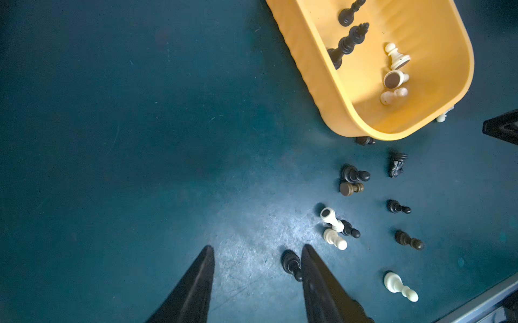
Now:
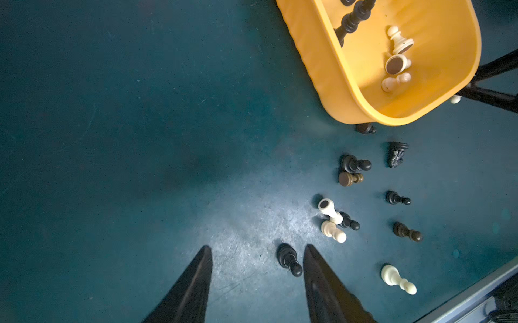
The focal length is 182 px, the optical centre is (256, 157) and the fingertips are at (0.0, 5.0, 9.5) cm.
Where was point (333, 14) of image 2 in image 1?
[332, 35]
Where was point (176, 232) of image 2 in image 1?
[188, 238]
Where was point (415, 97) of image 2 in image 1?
[411, 111]
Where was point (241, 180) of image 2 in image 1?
[247, 190]
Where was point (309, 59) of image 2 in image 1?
[309, 78]
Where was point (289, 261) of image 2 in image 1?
[292, 266]
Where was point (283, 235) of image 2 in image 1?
[287, 242]
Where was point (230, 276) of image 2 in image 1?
[238, 280]
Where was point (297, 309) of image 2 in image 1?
[300, 314]
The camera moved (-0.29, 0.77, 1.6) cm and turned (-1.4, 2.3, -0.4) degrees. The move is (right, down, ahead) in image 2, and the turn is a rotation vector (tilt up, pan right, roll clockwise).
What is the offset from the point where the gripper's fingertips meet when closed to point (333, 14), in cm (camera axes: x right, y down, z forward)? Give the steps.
Same point in image 1: (332, 35)
Lens distortion: small
Corrected for the turn = (332, 35) rotated by (1.4, -2.3, 0.4) degrees = (326, 31)
Disparity in y = 31 − 14 = 17 px
Pixels from centre = 31 − 157 = -126 px
Depth = (focal length × move down − pixels from centre × move ahead) / disparity = (182 × 0.77 − (-126) × 1.6) / 17 = (140.14 − (-201.6)) / 17 = 341.74 / 17 = 20.1 cm
Right of the camera ≈ 8.5 cm
Down from the camera ≈ -14.8 cm
From the fingertips = (right, down, depth) − fingertips = (8.5, -14.8, 20.1) − (0.0, 5.0, 9.5) = (8.5, -19.8, 10.6) cm
Would the fingertips close on that exact spot? no
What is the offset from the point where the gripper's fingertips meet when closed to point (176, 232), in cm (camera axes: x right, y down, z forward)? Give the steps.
Same point in image 1: (188, 238)
Lens distortion: small
Corrected for the turn = (188, 238) rotated by (1.4, -2.3, 0.4) degrees = (180, 233)
Disparity in x = 180 − 176 = 4 px, too small to triangulate
Depth by eye ≈ 17.4 cm
Right of the camera ≈ -7.7 cm
Down from the camera ≈ 6.8 cm
From the fingertips = (right, down, depth) − fingertips = (-7.7, 6.8, 17.4) − (0.0, 5.0, 9.5) = (-7.7, 1.8, 7.9) cm
Would the fingertips close on that exact spot? no
